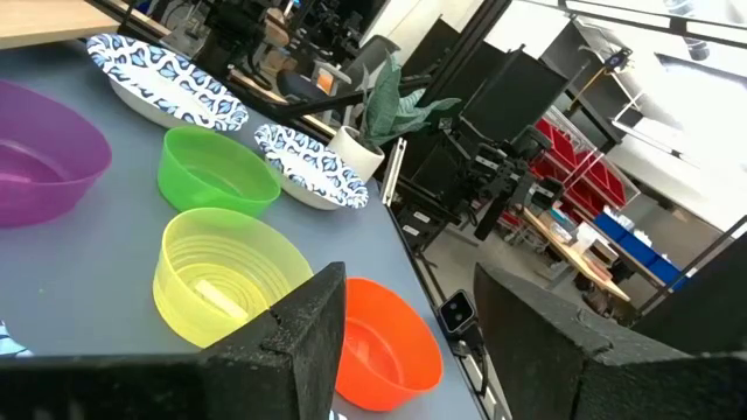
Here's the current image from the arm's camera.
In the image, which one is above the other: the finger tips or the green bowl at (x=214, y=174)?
the green bowl at (x=214, y=174)
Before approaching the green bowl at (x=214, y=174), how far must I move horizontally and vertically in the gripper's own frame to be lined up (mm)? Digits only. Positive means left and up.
[+190, -45]
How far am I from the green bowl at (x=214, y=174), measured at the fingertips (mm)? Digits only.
365
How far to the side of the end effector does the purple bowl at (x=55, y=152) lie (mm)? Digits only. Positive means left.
+259
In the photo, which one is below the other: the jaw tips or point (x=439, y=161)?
the jaw tips
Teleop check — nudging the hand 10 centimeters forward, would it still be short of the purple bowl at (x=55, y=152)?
yes
